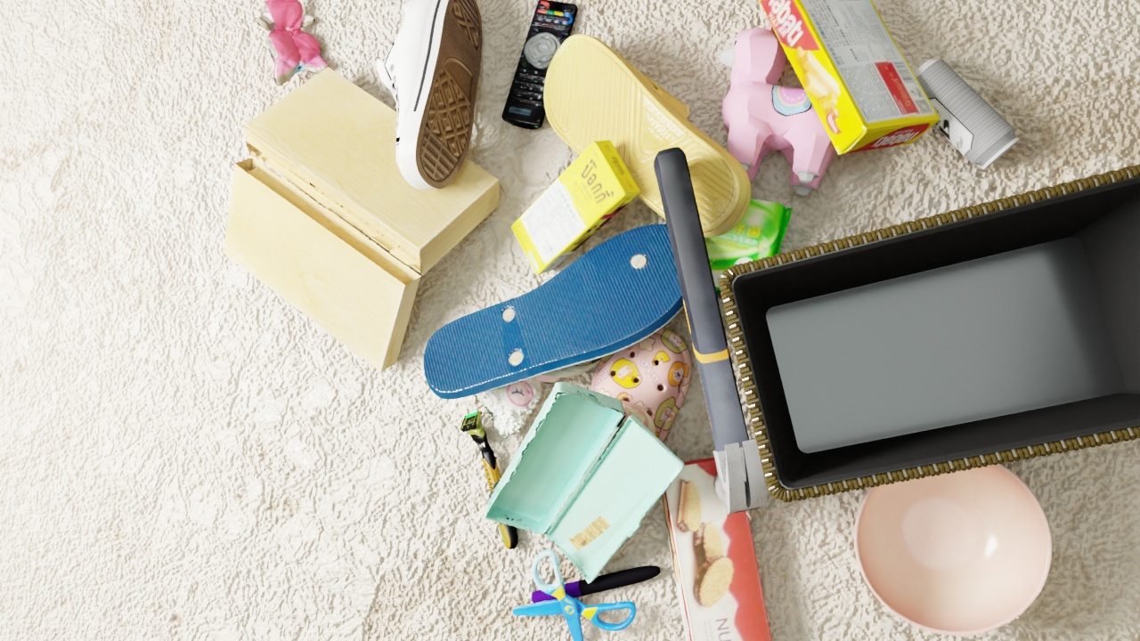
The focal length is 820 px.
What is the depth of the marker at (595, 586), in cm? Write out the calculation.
Edge pixels: (531, 600), (660, 569)
Actual size across the line of sight ~ 13.1 cm
Size in the image = sqrt((660 - 531)**2 + (600 - 569)**2) = 133 px
Depth = focal length * actual size / size in the image = 820 * 13.1 / 133 = 80.8 cm
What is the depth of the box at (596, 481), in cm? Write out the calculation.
Edge pixels: (619, 400), (534, 533)
Actual size across the line of sight ~ 14.7 cm
Size in the image = sqrt((619 - 534)**2 + (533 - 400)**2) = 158 px
Depth = focal length * actual size / size in the image = 820 * 14.7 / 158 = 76.3 cm
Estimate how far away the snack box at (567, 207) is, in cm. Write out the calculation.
Edge pixels: (522, 249), (623, 161)
Actual size across the line of sight ~ 13.2 cm
Size in the image = sqrt((623 - 522)**2 + (249 - 161)**2) = 134 px
Depth = focal length * actual size / size in the image = 820 * 13.2 / 134 = 80.8 cm
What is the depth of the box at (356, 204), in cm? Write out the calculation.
Edge pixels: (245, 127), (442, 258)
Actual size across the line of sight ~ 25.2 cm
Size in the image = sqrt((442 - 245)**2 + (258 - 127)**2) = 237 px
Depth = focal length * actual size / size in the image = 820 * 25.2 / 237 = 87.2 cm
